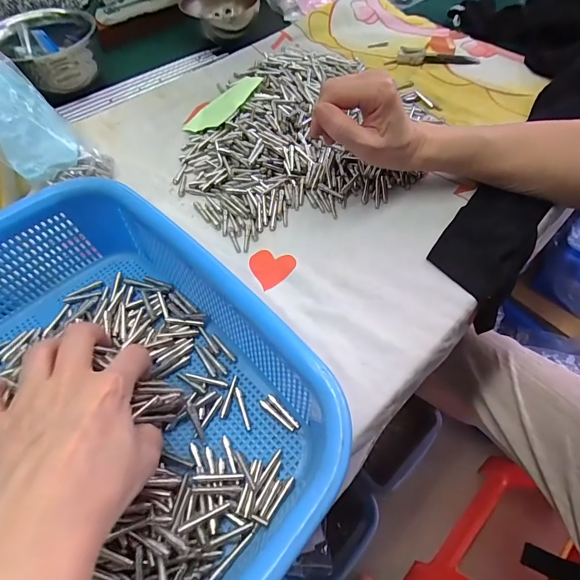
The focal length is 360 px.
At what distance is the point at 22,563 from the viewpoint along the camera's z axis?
13.4cm

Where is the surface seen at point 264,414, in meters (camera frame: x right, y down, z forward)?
(-0.016, 0.083, 0.245)

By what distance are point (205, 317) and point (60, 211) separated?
5.22 inches

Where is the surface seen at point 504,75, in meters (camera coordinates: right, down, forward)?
(0.269, -0.269, 0.420)

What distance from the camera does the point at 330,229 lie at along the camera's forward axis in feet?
1.069

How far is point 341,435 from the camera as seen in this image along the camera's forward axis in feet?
0.556

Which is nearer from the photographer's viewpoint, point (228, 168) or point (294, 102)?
point (228, 168)

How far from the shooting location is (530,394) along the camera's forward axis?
46.2 cm

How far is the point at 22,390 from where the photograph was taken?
0.649 ft

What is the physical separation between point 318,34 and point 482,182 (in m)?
0.332

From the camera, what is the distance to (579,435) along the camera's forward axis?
411mm

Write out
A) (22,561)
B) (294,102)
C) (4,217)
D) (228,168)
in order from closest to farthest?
1. (22,561)
2. (4,217)
3. (228,168)
4. (294,102)

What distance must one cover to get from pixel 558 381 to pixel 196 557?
1.596 feet

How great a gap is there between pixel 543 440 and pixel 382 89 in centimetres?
45.7

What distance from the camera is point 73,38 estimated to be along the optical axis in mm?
466

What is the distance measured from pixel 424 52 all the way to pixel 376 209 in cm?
26.7

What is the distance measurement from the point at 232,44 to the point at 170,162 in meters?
0.235

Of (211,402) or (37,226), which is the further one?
(37,226)

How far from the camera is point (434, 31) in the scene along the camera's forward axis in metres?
0.473

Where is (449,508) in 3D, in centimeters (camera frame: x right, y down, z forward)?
(37.9, 51.2, 83.0)

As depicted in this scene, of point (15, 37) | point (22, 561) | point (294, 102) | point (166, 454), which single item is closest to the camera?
point (22, 561)

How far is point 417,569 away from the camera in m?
0.761

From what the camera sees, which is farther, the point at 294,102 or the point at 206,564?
the point at 294,102
